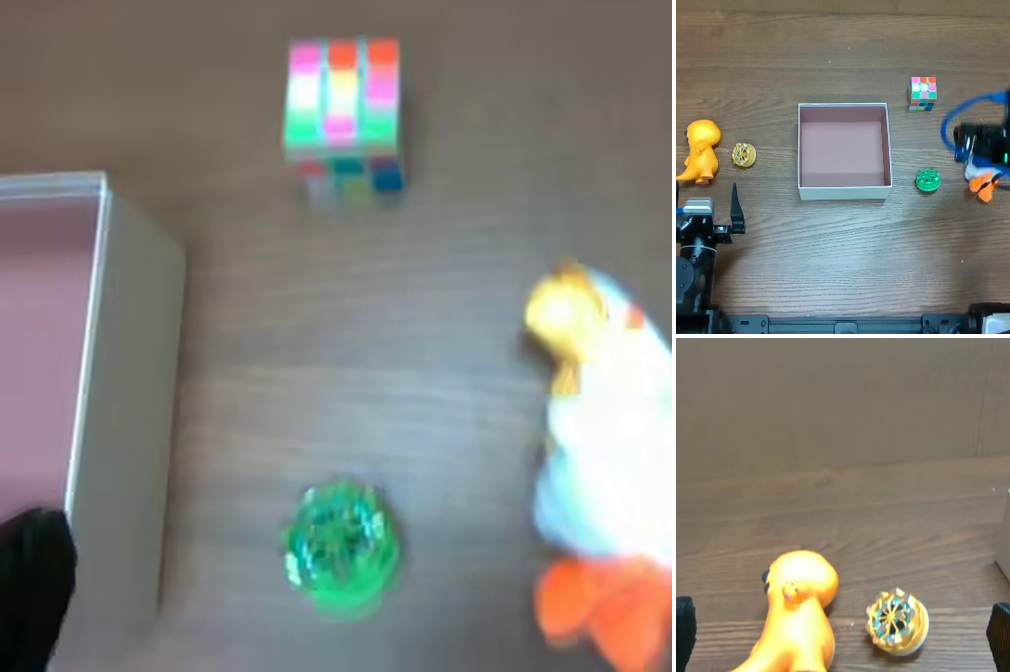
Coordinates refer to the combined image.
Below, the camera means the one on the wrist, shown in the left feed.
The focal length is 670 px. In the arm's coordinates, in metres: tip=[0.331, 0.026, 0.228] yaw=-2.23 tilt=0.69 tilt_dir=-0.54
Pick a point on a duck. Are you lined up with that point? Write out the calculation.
Duck: pixel (630, 446)
Spot straight below the gripper: (427, 498)
Offset right in the image ~ 0.084 m
Offset up in the image ~ 0.022 m
Image right, in the arm's axes = (cos(yaw), sin(yaw)) = (cos(-2.23), sin(-2.23)) = (-0.612, -0.790)
Image up, in the arm's axes = (-sin(yaw), cos(yaw)) = (0.790, -0.612)
Move = offset right * image right + offset up * image up = 0.084 * (-0.612, -0.790) + 0.022 * (0.790, -0.612) = (-0.034, -0.080) m
Goal = tip + move = (0.331, 0.026) + (-0.034, -0.080) = (0.297, -0.054) m
Length of the move = sqrt((-0.034)**2 + (-0.080)**2) = 0.087 m
Lined up (within 0.02 m)? 0.087 >= 0.02, so no
